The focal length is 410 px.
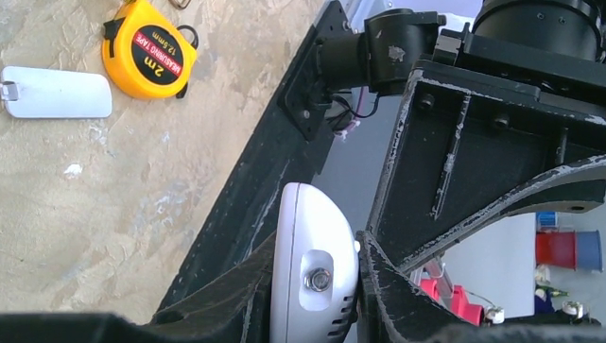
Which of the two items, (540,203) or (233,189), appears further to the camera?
(233,189)

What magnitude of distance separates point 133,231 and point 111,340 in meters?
0.275

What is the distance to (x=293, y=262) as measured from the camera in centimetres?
8.9

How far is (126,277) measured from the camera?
0.288 meters

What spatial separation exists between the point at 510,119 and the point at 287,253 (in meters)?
0.110

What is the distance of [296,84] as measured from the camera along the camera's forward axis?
45.3 centimetres

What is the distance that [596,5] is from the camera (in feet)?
0.552

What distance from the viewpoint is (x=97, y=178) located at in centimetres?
27.3

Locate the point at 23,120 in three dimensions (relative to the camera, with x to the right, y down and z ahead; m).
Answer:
(-0.152, -0.028, 0.238)

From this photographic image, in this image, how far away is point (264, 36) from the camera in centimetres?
41.6

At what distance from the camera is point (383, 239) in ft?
0.503

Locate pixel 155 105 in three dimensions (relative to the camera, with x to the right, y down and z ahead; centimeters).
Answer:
(-10.7, -4.9, 31.0)

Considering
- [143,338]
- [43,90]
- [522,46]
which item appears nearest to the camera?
[143,338]

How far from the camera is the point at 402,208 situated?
15.5 centimetres

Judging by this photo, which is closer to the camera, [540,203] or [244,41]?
[540,203]

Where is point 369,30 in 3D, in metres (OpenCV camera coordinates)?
(0.070, -0.148, 0.421)

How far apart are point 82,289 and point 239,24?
25.4 cm

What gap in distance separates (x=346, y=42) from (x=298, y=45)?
2.17 inches

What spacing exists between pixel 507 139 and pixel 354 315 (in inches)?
4.04

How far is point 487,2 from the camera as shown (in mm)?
188

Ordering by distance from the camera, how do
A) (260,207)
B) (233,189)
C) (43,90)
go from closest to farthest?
(43,90), (233,189), (260,207)

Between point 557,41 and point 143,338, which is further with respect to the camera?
point 557,41

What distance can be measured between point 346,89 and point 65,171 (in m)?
0.353
